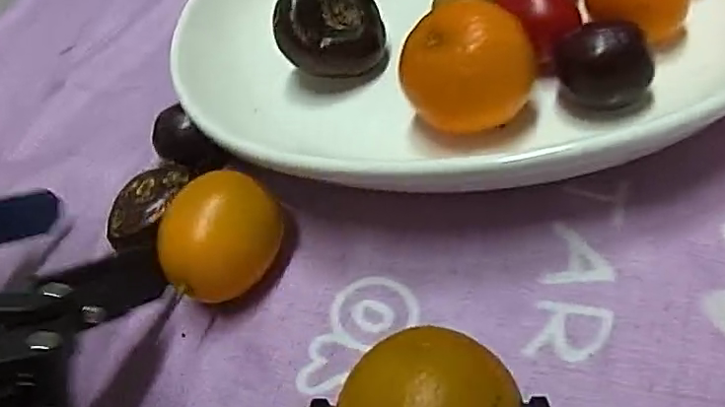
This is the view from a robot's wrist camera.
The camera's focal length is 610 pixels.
Query: If sunlight bounced off a mirror at the orange located at (467, 66) and landed on the dark fruit located at (329, 27), which way in the frame would the reflected light travel, left or right?
Result: left
Query: In a Ken Burns effect going from the dark fruit located at (329, 27) to the orange located at (467, 66), does the view drift right or left?
Result: right
